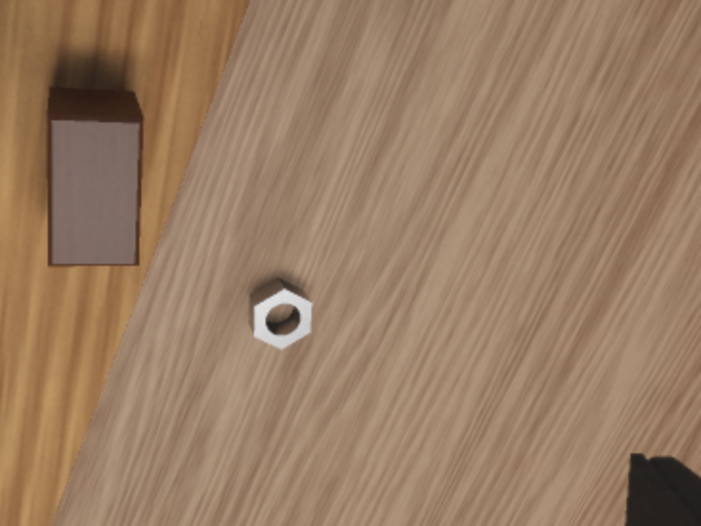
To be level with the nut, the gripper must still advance 173 millimeters.
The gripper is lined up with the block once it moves 51 millimeters to the left and 31 millimeters up.
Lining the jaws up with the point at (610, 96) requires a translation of 110 millimeters to the right and 49 millimeters up.
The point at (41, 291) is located 174 millimeters from the end effector's fingertips.
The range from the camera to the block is 227 millimeters.
